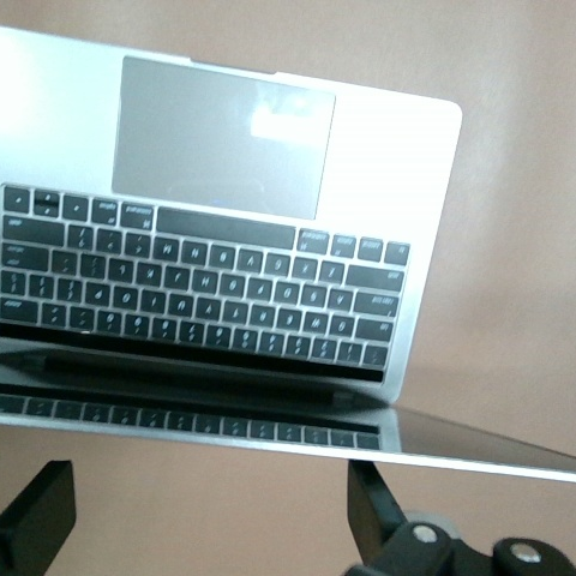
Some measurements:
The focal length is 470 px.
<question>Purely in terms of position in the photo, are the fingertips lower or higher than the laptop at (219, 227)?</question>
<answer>lower</answer>
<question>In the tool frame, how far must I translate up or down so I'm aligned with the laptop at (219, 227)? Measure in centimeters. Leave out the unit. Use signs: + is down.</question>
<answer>-9</answer>
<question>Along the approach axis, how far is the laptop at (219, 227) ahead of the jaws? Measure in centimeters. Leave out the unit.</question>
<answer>15</answer>
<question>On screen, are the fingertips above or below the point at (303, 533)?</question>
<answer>above</answer>
